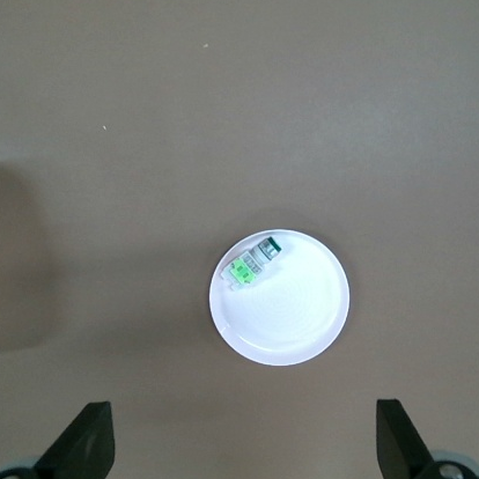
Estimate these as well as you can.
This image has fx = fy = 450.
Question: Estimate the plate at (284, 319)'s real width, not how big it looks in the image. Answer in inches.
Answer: It measures about 7.2 in.

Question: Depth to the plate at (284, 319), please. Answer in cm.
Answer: That's 60.9 cm.

